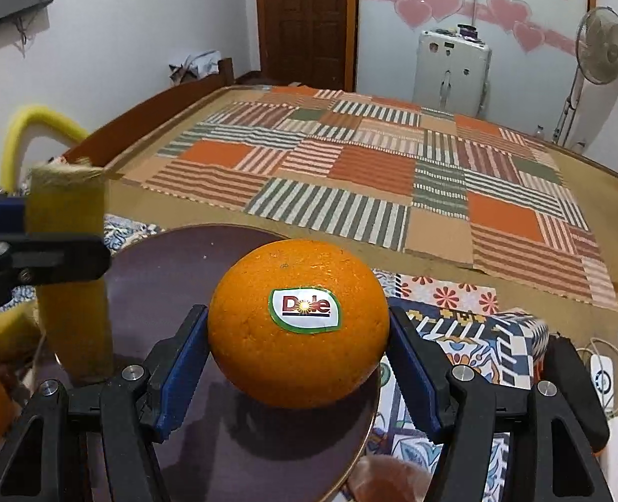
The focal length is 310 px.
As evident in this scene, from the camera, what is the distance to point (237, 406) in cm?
13.5

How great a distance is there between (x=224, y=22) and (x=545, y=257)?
2499 millimetres

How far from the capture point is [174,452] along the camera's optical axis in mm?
115

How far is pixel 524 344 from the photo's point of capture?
16.3 centimetres

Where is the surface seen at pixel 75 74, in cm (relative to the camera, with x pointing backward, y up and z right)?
(-91.5, 78.3, -104.3)

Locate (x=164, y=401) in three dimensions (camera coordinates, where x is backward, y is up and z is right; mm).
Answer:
(-67, -39, -37)

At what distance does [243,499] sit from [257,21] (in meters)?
2.914

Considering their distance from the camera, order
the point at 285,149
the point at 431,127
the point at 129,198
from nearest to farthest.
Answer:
1. the point at 129,198
2. the point at 285,149
3. the point at 431,127

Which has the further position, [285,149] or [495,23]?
[495,23]

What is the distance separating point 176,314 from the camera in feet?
0.564

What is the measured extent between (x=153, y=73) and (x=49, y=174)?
1.836 meters

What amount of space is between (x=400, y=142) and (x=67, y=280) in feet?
2.683

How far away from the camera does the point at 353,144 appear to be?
75.1 centimetres

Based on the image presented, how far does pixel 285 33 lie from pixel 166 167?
2196 millimetres

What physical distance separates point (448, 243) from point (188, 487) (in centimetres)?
51.1

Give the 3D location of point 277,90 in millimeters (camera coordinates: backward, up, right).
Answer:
(-1087, 623, -117)

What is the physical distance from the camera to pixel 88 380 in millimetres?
123

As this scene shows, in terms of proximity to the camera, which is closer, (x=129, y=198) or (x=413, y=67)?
(x=129, y=198)

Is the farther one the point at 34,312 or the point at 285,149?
the point at 285,149

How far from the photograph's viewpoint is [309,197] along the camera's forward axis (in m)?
0.586

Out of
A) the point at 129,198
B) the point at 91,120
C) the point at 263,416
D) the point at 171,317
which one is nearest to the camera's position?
the point at 263,416

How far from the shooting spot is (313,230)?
0.521m

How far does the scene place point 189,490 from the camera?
0.099m
